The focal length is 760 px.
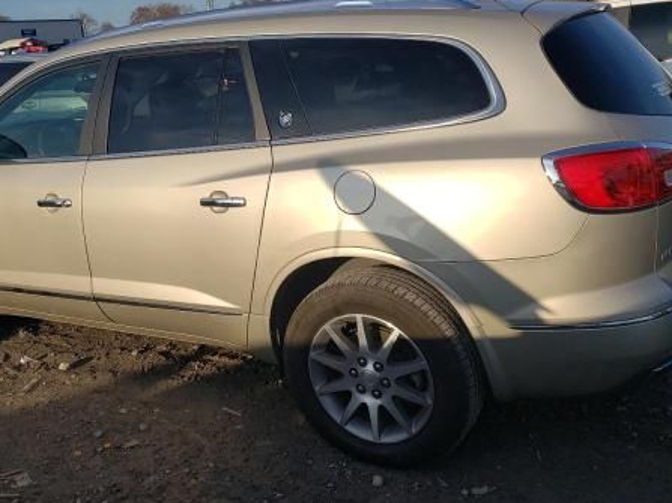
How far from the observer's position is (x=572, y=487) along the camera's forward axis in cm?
305

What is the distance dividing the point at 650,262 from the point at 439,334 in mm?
783

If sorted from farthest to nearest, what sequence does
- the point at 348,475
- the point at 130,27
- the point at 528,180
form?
the point at 130,27
the point at 348,475
the point at 528,180

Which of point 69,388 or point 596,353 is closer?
point 596,353

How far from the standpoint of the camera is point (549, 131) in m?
2.74

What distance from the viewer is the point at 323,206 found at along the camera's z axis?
2.97 m

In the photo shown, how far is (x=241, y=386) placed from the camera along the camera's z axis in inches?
155

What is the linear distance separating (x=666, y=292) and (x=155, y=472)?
214 centimetres

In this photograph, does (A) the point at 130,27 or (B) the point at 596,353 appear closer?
(B) the point at 596,353

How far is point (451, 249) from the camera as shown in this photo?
279 cm

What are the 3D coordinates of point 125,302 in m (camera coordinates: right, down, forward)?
(-1.01, 0.25, 3.63)

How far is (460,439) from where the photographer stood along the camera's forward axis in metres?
3.02

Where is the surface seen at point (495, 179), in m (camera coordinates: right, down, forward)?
(0.55, -0.25, 2.70)

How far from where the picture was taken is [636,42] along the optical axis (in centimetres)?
343

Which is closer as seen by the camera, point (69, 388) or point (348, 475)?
point (348, 475)

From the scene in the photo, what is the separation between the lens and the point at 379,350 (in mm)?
3055

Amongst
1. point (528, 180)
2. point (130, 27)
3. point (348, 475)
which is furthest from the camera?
point (130, 27)

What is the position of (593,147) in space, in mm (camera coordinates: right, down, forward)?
(883, -358, 2678)

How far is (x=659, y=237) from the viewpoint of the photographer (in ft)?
9.17

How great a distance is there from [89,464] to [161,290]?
819mm

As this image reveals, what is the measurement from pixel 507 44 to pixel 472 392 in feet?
4.31

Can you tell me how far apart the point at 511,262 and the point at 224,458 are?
1512 mm

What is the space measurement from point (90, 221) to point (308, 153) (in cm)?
120
